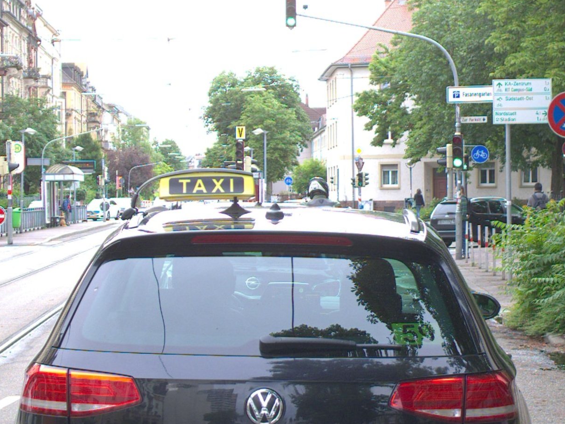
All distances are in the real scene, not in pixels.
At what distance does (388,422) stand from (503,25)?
5355 cm

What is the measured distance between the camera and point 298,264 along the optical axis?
4.86 meters

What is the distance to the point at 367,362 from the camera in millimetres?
4761

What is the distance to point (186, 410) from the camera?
15.2ft

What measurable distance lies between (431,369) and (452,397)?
0.11m

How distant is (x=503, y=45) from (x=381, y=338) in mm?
52153

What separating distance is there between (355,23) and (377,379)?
3498 centimetres

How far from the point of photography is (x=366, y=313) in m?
4.71

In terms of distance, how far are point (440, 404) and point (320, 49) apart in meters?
69.6

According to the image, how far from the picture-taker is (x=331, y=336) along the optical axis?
474 cm

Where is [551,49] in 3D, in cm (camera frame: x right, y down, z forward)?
(825, -495, 4896)

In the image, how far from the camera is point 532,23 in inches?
1838

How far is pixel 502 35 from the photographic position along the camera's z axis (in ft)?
185

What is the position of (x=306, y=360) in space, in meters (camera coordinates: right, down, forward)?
(0.07, 0.44, 4.75)

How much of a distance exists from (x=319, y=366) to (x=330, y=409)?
0.43 feet

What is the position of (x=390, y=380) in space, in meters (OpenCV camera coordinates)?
(0.32, 0.50, 4.73)

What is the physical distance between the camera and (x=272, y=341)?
4767mm

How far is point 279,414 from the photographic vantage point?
183 inches
